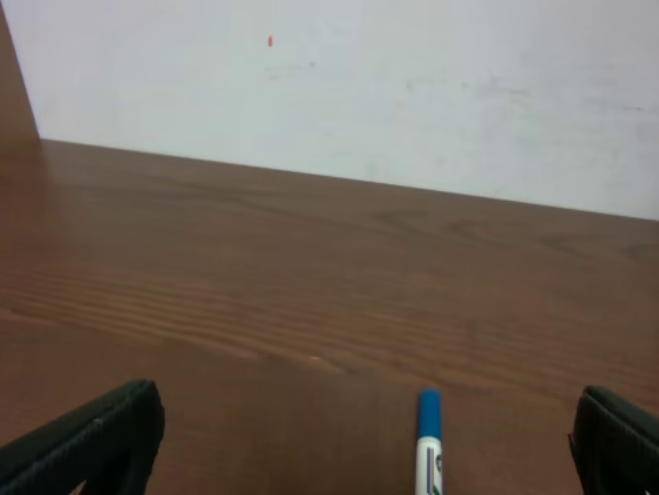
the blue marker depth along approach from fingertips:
147mm
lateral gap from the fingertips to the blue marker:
44mm to the right
